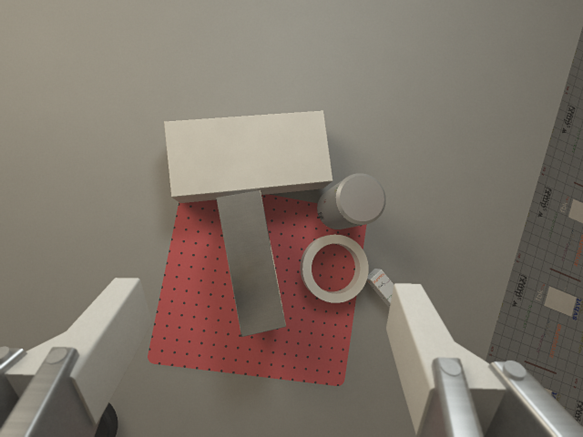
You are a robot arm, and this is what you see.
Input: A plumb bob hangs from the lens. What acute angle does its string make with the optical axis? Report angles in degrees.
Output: 9
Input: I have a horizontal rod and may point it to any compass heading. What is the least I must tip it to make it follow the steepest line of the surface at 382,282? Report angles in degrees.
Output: 1
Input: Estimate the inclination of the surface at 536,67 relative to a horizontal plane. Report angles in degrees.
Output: 0
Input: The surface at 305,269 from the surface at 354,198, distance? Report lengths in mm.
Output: 142
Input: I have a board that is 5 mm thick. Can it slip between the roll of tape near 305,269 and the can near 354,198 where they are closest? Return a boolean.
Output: true
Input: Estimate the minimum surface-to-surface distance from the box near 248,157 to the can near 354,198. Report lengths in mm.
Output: 7
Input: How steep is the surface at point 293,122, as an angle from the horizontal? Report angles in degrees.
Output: 0
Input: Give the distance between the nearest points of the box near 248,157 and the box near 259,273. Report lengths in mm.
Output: 9
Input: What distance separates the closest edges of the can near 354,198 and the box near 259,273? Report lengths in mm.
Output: 90
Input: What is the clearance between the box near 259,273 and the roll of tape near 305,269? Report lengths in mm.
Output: 45
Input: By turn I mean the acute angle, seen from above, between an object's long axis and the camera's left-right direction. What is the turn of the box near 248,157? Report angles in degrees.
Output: 7
